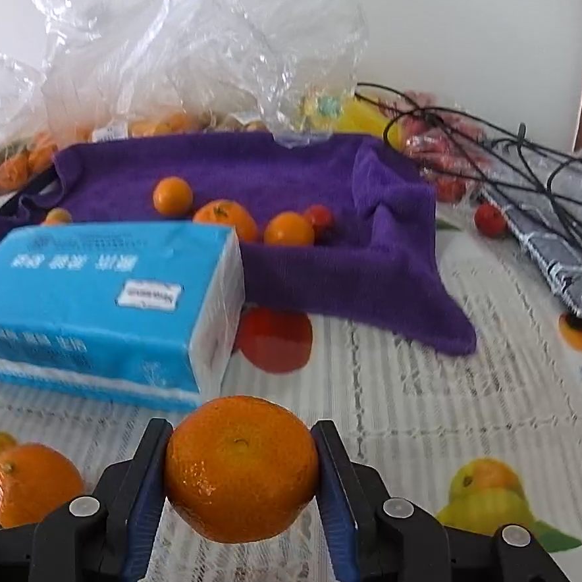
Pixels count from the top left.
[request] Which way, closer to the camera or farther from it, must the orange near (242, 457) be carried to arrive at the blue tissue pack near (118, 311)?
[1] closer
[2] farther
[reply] [2] farther
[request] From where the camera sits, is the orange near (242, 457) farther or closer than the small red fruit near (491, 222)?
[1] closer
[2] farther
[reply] [1] closer
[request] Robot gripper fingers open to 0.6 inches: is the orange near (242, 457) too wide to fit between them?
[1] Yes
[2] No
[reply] [1] Yes
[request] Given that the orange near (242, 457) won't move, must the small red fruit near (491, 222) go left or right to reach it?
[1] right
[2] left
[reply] [2] left
